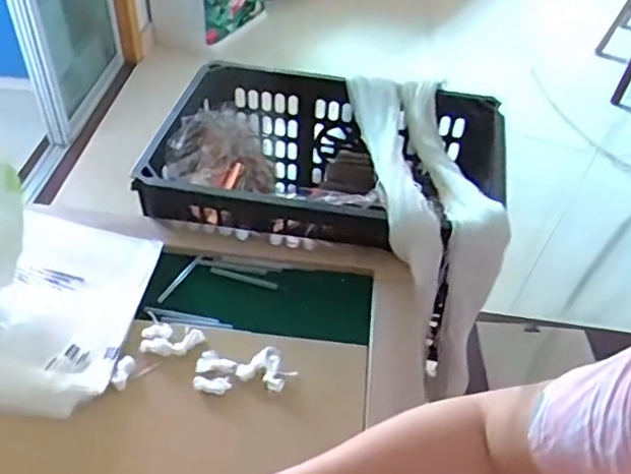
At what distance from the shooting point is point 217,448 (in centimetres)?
53.2

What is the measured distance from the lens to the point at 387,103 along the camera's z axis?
34.21 inches

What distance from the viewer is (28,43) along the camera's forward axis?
6.792ft

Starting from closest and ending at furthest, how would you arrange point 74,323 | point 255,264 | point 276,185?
point 74,323 < point 255,264 < point 276,185

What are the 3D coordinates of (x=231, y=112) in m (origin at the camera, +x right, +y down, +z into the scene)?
(-0.133, -0.196, 0.967)

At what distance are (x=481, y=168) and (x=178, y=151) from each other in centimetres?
48.2

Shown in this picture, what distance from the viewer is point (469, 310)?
0.749 meters

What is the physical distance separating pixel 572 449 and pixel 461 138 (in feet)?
2.141

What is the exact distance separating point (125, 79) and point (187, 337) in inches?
95.06

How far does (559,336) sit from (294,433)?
0.703m

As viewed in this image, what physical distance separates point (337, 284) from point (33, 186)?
1.880 m

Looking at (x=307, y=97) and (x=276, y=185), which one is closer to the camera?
(x=307, y=97)

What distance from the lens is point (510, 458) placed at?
43.9 centimetres

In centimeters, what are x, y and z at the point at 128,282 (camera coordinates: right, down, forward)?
(-19.8, 4.8, 65.3)

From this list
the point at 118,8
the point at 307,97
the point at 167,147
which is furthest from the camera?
the point at 118,8

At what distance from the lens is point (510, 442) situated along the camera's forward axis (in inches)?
17.39

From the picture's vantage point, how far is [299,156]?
1006 mm

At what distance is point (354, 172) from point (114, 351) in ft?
1.437

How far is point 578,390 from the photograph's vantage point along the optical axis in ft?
1.245

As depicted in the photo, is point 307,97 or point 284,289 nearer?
point 284,289

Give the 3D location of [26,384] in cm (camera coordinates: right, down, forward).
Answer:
(-26.2, 13.4, 55.8)

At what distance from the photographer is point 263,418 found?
0.557 metres
